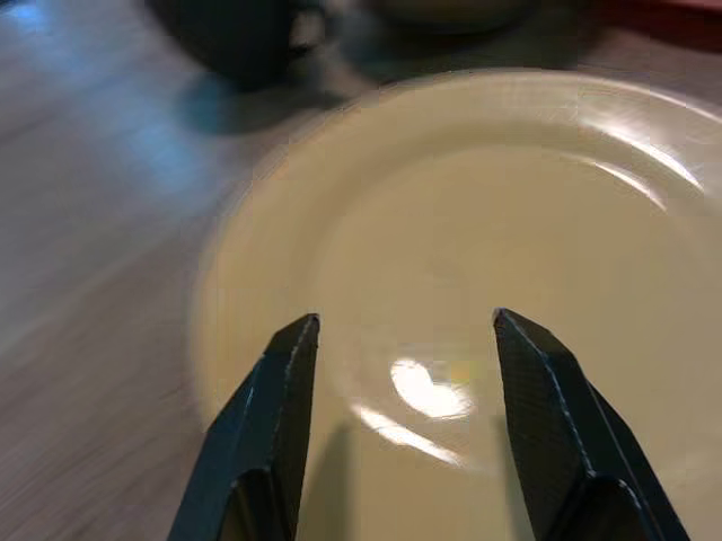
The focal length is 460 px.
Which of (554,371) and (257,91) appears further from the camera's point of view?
(257,91)

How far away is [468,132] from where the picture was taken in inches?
8.08

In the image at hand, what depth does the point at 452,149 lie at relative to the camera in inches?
8.13

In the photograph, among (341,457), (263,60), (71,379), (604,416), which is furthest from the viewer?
(263,60)

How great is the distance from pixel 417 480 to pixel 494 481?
2.0cm

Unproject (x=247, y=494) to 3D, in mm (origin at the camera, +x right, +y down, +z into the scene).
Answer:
(-17, 32, 66)

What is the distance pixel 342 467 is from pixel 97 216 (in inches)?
7.36

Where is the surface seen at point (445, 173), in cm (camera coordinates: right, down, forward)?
(3.4, -4.2, 19.8)

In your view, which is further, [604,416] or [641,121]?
[641,121]

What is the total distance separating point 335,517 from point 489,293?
8.6 cm

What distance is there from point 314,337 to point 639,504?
71mm

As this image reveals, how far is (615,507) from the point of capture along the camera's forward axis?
65mm

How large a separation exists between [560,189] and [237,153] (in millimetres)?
160

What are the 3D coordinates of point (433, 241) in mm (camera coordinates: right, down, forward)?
(27, -11, 178)

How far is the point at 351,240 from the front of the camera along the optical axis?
0.186 meters

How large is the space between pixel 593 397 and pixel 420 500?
6.4 centimetres

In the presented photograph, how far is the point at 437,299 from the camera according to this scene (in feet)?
0.533

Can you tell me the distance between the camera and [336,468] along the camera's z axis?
0.428 ft

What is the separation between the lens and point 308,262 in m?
0.182

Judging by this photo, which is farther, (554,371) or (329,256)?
(329,256)

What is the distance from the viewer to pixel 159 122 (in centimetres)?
27.7

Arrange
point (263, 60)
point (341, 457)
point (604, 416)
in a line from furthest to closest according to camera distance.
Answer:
point (263, 60)
point (341, 457)
point (604, 416)

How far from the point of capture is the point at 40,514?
14.5 cm
